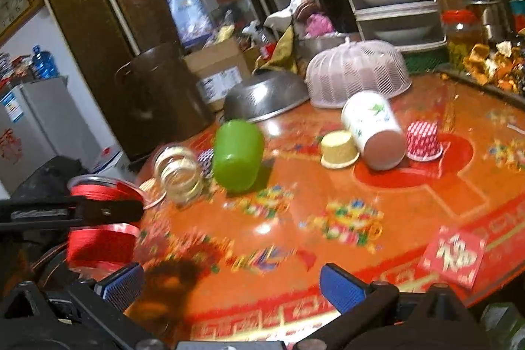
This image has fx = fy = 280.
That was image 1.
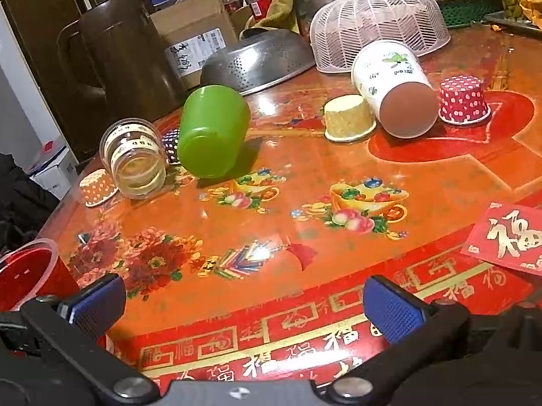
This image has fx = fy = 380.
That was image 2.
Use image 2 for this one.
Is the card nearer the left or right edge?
Right
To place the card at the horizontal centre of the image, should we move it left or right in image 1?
Left
